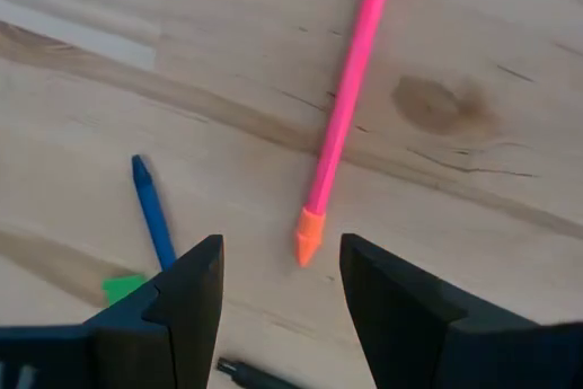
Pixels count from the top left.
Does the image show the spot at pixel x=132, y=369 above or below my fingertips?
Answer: below
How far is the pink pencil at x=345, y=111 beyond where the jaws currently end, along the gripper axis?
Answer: ~43 millimeters
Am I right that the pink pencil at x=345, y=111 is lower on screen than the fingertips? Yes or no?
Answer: no
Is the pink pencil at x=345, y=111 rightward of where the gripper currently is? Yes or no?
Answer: yes
